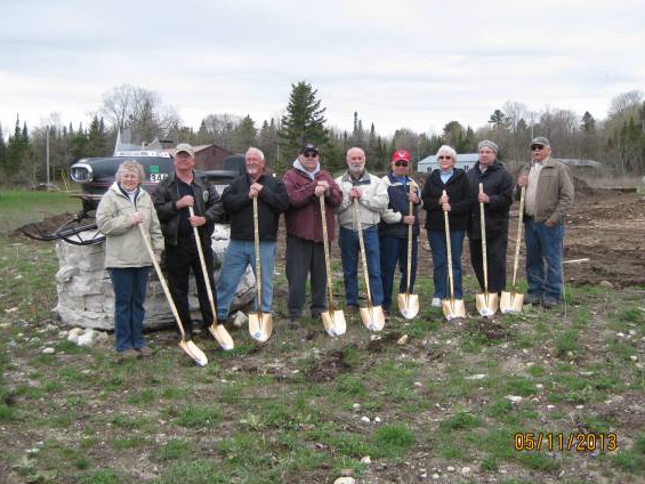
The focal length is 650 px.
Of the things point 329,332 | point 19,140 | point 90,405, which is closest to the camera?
point 90,405

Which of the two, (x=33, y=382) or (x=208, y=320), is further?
(x=208, y=320)

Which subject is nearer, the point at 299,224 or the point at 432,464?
the point at 432,464

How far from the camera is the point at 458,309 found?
27.2 ft

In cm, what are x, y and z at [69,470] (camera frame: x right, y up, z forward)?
(-178, -161, 458)

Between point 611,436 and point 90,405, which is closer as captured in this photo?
point 611,436

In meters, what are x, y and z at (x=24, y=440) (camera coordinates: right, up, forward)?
(-2.34, -1.56, 5.12)

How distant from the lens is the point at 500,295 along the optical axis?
8.62 metres

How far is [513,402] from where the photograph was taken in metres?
5.67

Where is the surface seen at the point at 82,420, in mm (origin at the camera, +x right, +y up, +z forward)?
(-2028, -1511, 5516)

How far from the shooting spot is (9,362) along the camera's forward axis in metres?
7.12

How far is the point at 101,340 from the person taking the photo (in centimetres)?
762

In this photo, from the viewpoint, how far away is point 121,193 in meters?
7.02

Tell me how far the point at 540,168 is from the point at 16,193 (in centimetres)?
4337

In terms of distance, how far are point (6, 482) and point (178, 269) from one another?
3.34 m

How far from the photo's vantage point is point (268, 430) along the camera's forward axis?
17.1ft

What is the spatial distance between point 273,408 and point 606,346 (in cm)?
380

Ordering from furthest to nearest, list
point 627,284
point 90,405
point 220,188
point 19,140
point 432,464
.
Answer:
1. point 19,140
2. point 220,188
3. point 627,284
4. point 90,405
5. point 432,464

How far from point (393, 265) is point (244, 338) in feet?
7.18

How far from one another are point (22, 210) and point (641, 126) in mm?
66725

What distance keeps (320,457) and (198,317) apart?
159 inches

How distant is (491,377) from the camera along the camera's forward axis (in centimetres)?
631

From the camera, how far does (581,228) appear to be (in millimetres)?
19829
